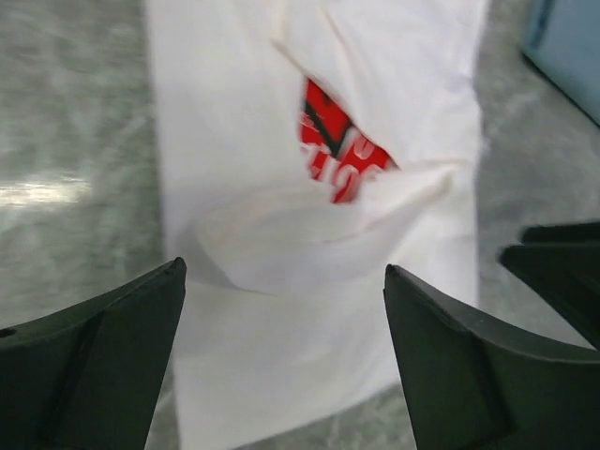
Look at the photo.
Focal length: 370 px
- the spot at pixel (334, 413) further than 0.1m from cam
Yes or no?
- yes
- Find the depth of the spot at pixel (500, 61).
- 0.370m
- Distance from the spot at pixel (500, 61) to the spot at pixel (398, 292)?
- 0.353m
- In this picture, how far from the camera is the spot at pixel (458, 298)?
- 0.360m
